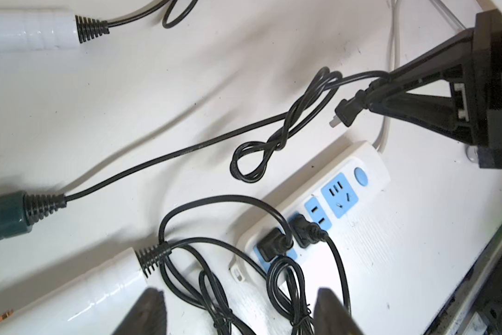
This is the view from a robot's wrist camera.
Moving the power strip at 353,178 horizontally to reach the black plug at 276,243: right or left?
Left
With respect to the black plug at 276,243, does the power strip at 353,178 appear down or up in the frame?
Up
